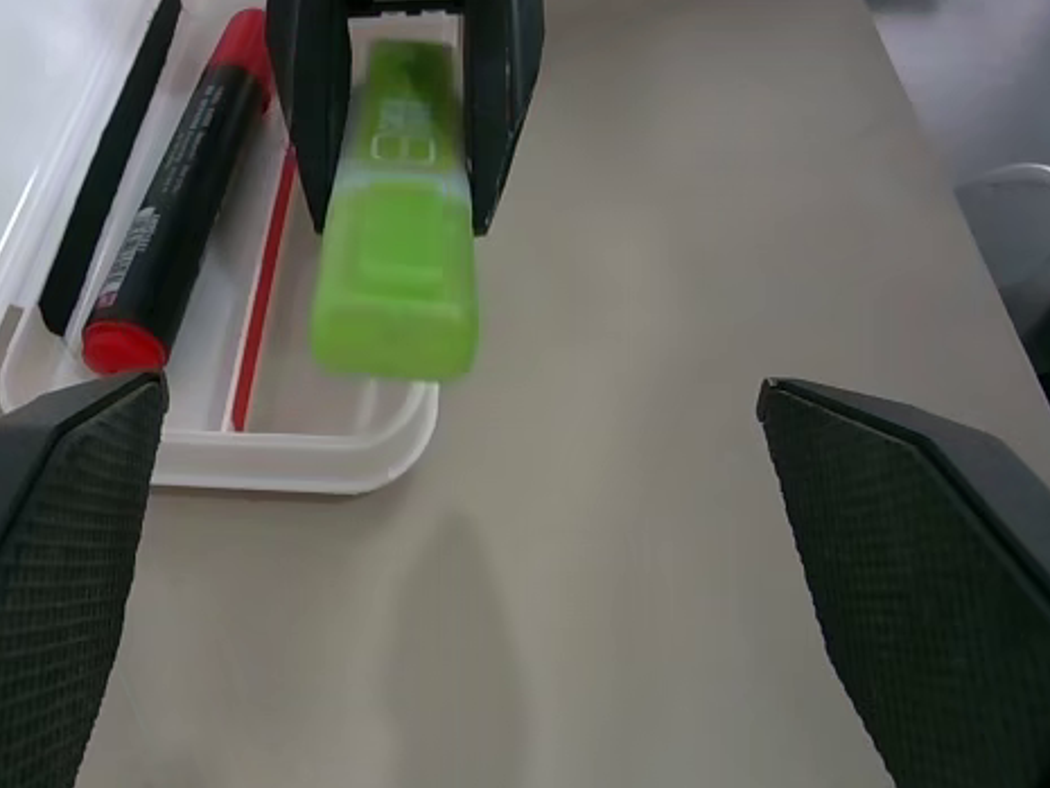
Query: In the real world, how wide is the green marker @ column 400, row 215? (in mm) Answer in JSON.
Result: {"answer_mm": 25}
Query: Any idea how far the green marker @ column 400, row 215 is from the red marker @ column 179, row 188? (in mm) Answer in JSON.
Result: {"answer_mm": 78}
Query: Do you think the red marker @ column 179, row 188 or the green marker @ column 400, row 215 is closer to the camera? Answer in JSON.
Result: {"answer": "green marker"}
